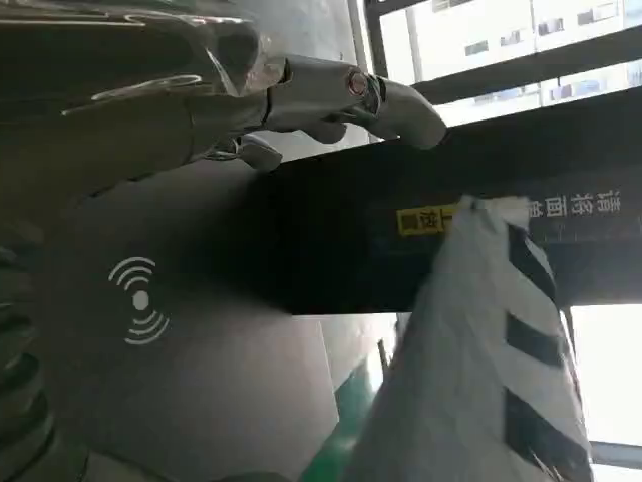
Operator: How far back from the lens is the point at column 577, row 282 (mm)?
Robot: 349 millimetres.
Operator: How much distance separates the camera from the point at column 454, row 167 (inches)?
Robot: 14.8 inches.
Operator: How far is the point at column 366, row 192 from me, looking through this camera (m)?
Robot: 0.423 metres.
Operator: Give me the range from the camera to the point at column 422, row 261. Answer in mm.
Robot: 413 millimetres.
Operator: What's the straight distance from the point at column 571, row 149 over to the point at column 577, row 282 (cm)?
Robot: 10.8 centimetres.
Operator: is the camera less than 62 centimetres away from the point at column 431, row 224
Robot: Yes.
